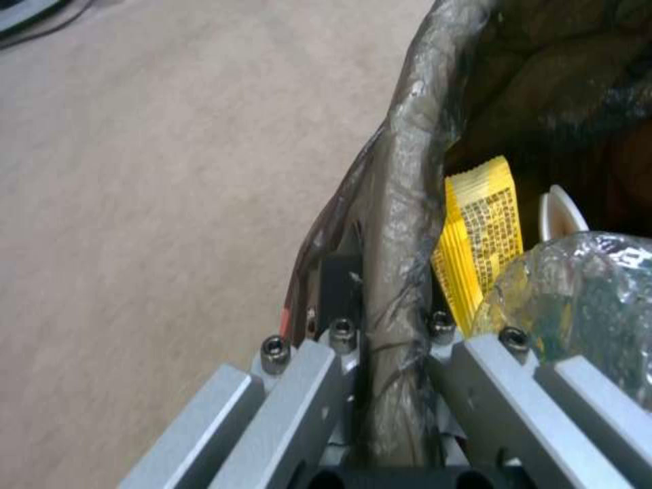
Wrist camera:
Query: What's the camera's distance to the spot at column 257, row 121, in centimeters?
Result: ~71.3 centimeters
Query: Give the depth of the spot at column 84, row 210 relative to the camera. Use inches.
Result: ~24.4 inches
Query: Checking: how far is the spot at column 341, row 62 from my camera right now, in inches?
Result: ~30.8 inches
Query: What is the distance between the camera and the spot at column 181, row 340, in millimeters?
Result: ~480 millimeters
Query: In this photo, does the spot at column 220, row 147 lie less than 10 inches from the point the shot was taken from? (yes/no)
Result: no
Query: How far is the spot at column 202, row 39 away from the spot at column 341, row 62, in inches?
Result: ~15.8 inches
